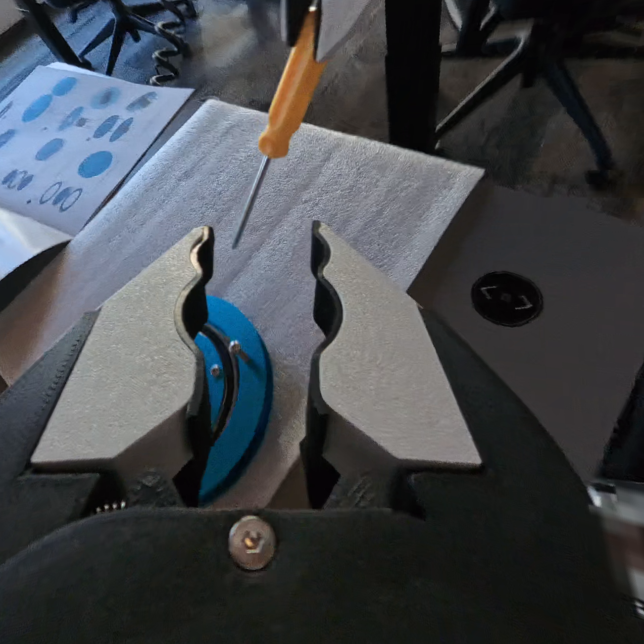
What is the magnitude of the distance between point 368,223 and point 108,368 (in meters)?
0.23

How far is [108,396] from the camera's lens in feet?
0.23

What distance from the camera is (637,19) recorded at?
3.980 feet

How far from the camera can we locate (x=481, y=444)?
73mm

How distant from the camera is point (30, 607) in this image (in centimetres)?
4.6

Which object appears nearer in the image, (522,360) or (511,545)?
(511,545)

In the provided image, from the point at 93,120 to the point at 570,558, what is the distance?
528mm

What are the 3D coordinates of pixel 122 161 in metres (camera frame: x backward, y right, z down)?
(-0.365, -0.205, -0.166)

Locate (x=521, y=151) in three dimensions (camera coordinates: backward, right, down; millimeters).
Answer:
(-1135, 545, -484)

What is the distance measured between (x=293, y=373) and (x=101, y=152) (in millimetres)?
332

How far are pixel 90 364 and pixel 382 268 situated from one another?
0.686ft

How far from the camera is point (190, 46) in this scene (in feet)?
5.62

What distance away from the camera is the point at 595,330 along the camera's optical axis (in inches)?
9.08

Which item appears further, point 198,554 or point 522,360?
point 522,360

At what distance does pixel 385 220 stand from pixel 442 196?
41 mm

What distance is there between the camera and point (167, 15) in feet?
6.12

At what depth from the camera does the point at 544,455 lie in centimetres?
7.3

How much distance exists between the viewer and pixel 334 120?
4.372ft

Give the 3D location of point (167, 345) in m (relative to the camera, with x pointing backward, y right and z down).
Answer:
(-0.082, -0.033, 0.004)
